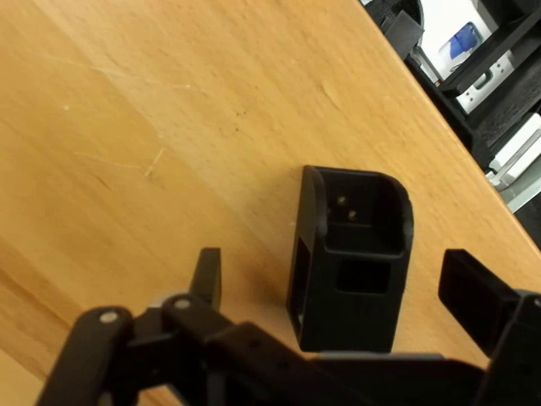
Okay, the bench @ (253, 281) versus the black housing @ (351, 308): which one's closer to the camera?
That's the black housing.
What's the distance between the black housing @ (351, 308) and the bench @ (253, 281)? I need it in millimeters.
I'd say 61 millimetres.
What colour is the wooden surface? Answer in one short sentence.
The wooden surface is light orange-brown.
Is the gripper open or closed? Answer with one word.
Open
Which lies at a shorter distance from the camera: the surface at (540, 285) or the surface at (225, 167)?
The surface at (225, 167).
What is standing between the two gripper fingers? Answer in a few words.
A hollow plastic holder with openings
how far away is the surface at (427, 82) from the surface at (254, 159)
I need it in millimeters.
They're about 283 millimetres apart.
